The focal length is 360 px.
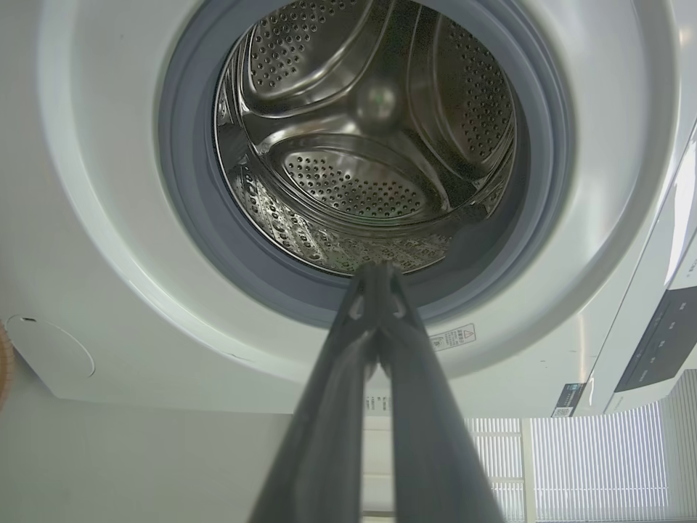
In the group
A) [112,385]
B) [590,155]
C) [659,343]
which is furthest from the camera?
[112,385]

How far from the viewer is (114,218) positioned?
359 millimetres

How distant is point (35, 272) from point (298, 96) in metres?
0.455

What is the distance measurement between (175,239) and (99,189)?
0.077 metres

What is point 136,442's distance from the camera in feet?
2.386

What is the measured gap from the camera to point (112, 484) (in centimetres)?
66.2

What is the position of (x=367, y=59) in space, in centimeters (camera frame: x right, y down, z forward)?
(3.0, -33.2, 57.9)

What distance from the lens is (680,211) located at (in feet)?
0.864

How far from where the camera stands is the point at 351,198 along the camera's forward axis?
0.738 m

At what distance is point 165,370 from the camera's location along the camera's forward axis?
1.493 feet

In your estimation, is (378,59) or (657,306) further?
(378,59)

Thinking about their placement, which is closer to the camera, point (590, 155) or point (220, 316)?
point (590, 155)

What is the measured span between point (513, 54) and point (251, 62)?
1.713ft

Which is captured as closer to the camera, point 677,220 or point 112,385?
point 677,220

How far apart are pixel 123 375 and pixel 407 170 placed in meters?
0.550

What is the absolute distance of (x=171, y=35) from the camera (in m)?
0.264

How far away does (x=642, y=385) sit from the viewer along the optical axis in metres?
0.388

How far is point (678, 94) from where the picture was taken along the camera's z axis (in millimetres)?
217

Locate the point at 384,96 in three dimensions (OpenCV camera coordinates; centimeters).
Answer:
(6.2, -28.6, 61.1)

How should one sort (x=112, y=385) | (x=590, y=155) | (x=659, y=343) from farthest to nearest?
(x=112, y=385) → (x=659, y=343) → (x=590, y=155)

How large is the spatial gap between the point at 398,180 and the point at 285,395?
0.447m

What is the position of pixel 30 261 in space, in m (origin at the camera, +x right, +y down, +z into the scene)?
(-0.322, 0.000, 0.383)

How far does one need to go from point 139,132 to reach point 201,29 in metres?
0.104
